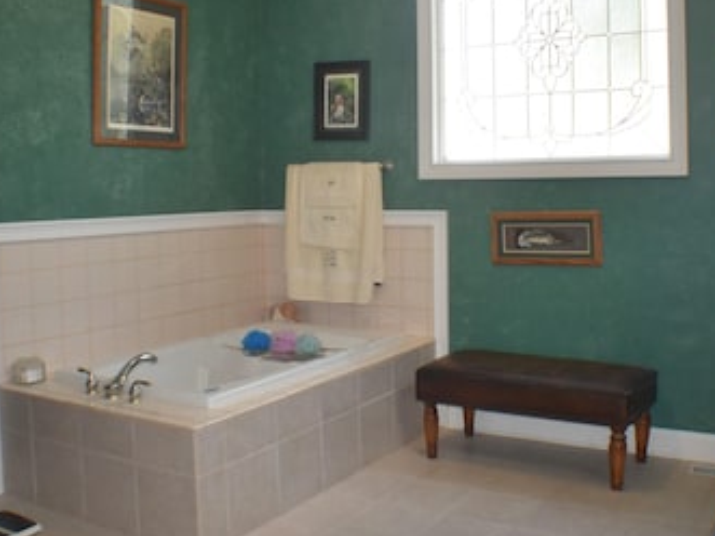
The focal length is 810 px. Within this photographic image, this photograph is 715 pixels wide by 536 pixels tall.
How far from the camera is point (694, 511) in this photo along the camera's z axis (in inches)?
111

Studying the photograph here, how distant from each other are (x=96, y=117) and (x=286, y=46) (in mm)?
1170

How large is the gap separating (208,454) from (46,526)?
690 millimetres

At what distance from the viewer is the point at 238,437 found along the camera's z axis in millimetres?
2753

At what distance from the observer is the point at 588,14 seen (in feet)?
11.2

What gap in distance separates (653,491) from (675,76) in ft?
5.32

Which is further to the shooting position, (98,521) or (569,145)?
(569,145)

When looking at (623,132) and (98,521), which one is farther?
(623,132)

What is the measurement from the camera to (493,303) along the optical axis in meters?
3.68

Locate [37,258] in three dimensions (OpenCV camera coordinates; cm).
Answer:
(-123, -4, 320)

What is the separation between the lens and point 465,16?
3.72m

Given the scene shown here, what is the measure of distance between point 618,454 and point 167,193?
7.34ft

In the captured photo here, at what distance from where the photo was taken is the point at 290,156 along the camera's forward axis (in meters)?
4.20

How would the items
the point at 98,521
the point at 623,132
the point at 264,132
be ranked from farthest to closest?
the point at 264,132 > the point at 623,132 > the point at 98,521

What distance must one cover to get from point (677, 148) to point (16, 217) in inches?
103

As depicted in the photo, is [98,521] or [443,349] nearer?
[98,521]

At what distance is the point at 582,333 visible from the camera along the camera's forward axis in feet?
11.5

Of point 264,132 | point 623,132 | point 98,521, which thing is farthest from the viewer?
point 264,132

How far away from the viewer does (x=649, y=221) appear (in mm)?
3310

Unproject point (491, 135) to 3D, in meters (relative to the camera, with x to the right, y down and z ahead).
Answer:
(0.62, -0.62, 3.70)

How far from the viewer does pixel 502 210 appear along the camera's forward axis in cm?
362

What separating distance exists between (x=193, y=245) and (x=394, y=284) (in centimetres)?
97

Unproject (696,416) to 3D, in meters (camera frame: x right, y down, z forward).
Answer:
(1.40, 0.60, 3.31)
